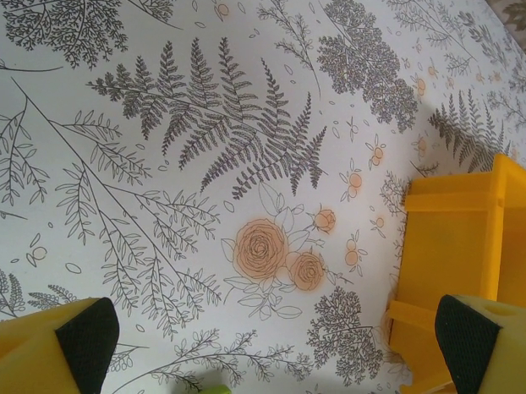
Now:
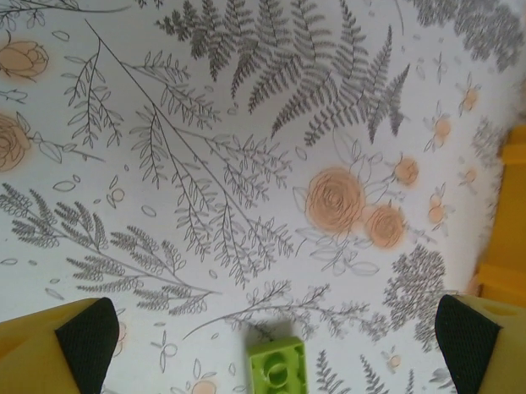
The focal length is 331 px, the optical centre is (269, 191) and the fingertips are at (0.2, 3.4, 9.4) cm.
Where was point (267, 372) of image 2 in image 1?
out of view
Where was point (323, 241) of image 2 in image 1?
[250, 288]
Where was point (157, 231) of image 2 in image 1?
[82, 288]
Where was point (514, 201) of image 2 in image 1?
[418, 244]
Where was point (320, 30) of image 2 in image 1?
[247, 94]
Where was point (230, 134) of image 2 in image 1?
[160, 189]
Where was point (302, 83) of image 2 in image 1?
[230, 141]
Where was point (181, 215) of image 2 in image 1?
[108, 270]
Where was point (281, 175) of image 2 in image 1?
[209, 227]
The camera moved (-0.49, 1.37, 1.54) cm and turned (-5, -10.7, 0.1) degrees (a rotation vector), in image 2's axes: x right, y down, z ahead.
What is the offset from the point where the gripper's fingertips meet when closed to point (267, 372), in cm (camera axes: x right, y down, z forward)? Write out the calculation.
Same point in image 1: out of view, so can't triangulate
Depth ≈ 17.5 cm
Right of the camera = (x - centre x) · depth / focal length = (267 - 269) · 17.5 / 331 = -0.1 cm
Down from the camera = (y - centre y) · depth / focal length = (372 - 191) · 17.5 / 331 = 9.6 cm
From the fingertips = (right, down, depth) - fingertips = (-0.1, 9.6, 17.5) - (0.2, 3.4, 9.4) = (-0.3, 6.2, 8.1) cm
Between the fingers? no
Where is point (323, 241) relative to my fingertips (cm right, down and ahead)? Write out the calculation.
Same point in image 1: (250, 288)
Lens distortion: small
With the camera's turn undone = (250, 288) rotated by (5, 10.7, -0.1) degrees = (312, 258)
Parallax in y = 258 - 241 = 17 px
Pixels from centre = 258 - 191 = 67 px
Depth = (focal length · move down - pixels from centre · move ahead) / parallax = (331 · 1.37 - 67 · 1.54) / 17 = (453.47 - 103.18) / 17 = 350.29 / 17 = 20.6 cm
Right of the camera = (x - centre x) · depth / focal length = (323 - 269) · 20.6 / 331 = 3.4 cm
Down from the camera = (y - centre y) · depth / focal length = (241 - 191) · 20.6 / 331 = 3.1 cm
From the fingertips = (right, down, depth) - fingertips = (3.4, 3.1, 20.6) - (0.2, 3.4, 9.4) = (3.2, -0.3, 11.2) cm
Between the fingers? no
